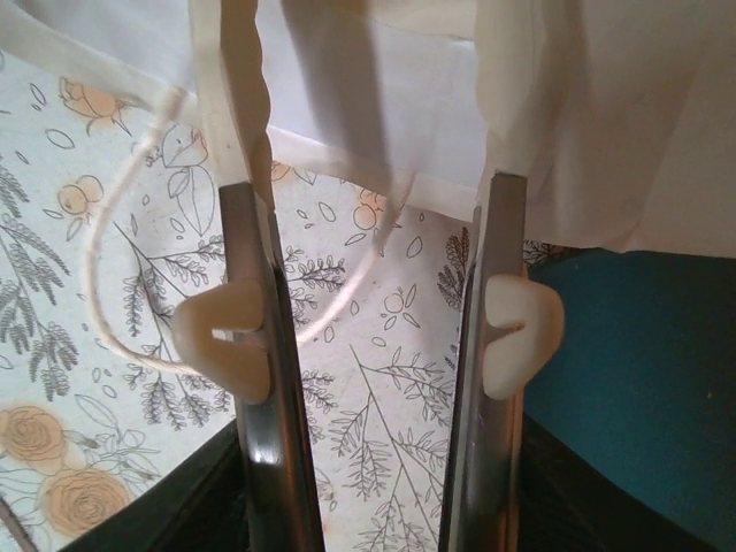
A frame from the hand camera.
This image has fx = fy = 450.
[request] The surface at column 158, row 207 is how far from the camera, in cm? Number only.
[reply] 16.5
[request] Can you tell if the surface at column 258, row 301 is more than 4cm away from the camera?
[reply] Yes
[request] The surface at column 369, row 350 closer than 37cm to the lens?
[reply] Yes
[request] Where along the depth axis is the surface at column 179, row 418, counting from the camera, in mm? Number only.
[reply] 189
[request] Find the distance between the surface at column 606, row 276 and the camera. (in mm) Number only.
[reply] 178
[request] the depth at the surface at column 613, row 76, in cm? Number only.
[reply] 15.1
